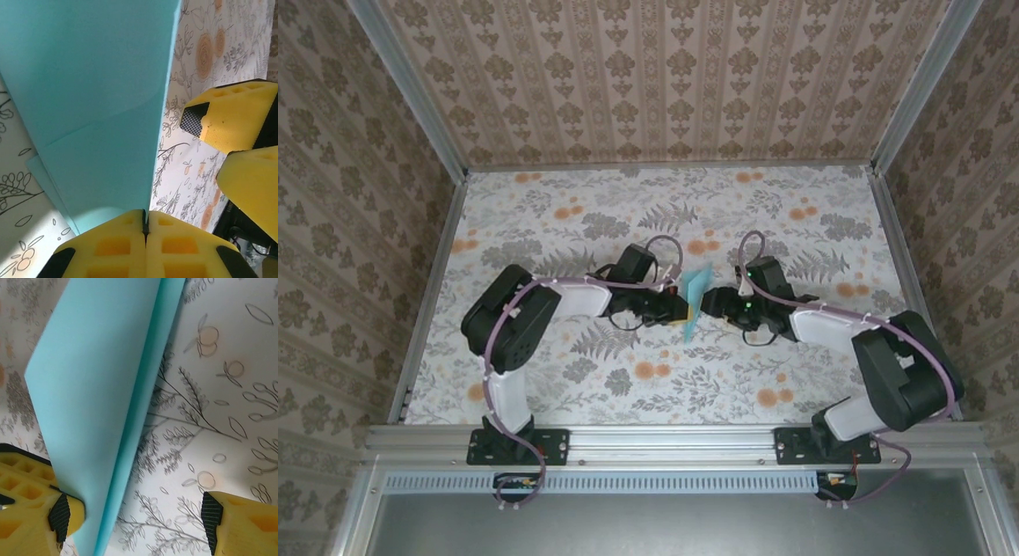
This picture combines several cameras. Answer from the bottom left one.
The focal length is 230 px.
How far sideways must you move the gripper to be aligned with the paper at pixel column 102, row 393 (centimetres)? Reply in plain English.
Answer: 1.6cm left or so.
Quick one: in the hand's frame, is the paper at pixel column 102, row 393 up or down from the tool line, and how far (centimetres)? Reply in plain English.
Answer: Offset is 3.6cm up.
